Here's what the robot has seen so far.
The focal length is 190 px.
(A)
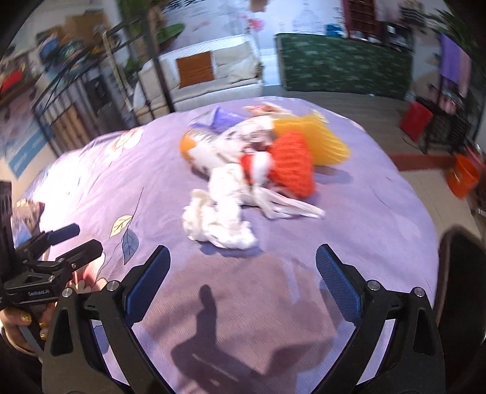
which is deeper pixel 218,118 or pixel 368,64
pixel 368,64

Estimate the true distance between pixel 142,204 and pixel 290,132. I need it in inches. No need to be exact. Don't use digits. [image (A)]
nine inches

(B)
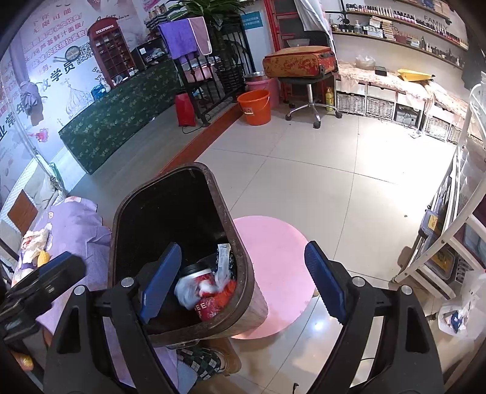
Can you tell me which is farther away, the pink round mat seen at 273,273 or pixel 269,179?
pixel 269,179

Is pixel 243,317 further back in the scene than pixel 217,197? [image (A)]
nope

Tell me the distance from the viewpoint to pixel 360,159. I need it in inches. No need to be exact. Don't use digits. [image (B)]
forty inches

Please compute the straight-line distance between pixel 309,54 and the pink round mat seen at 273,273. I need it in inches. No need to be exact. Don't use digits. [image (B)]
fifty-one inches

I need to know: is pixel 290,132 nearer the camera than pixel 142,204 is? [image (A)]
yep

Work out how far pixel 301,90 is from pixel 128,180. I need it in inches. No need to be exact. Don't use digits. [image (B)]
seventy-one inches

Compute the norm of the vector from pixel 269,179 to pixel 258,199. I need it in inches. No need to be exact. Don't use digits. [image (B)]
six inches

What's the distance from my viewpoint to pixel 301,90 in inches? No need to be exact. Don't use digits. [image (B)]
sixty-two inches

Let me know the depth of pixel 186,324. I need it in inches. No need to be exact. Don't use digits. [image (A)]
five inches

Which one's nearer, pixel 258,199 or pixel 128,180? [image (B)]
pixel 258,199

